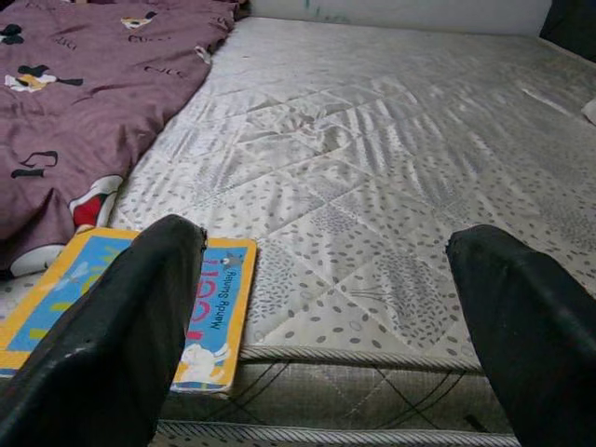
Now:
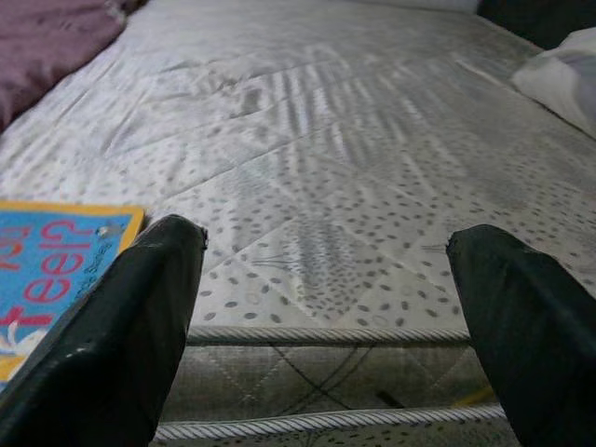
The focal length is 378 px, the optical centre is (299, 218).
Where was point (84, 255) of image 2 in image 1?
[215, 282]
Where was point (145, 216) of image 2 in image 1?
[257, 249]
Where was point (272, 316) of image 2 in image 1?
[373, 341]
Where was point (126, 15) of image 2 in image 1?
[210, 56]
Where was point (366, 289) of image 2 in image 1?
[453, 321]
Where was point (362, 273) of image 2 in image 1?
[448, 306]
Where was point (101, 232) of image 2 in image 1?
[225, 262]
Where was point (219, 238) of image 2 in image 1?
[320, 270]
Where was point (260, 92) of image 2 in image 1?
[337, 129]
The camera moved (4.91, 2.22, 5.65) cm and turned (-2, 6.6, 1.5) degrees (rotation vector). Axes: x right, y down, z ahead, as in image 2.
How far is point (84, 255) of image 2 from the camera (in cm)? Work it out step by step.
Same point in image 1: (215, 282)
Lens distortion: small
With the camera's turn undone = (215, 282) rotated by (2, -6.6, -1.5) degrees = (170, 273)
Shift in x = 170 - 84 = 86 px
Pixels from centre = 170 - 299 = -129 px
Depth = (focal length * move right - pixels from centre * move ahead) / shift = (378 * 4.91 - (-129) * 5.65) / 86 = (1855.98 - (-728.85)) / 86 = 2584.83 / 86 = 30.1 cm
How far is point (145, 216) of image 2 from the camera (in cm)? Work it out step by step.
Same point in image 1: (257, 249)
Lens distortion: small
With the camera's turn undone = (257, 249) rotated by (2, -6.6, -1.5) degrees = (213, 238)
Shift in x = 213 - 145 = 68 px
Pixels from centre = 213 - 299 = -86 px
Depth = (focal length * move right - pixels from centre * move ahead) / shift = (378 * 4.91 - (-86) * 5.65) / 68 = (1855.98 - (-485.9)) / 68 = 2341.88 / 68 = 34.4 cm
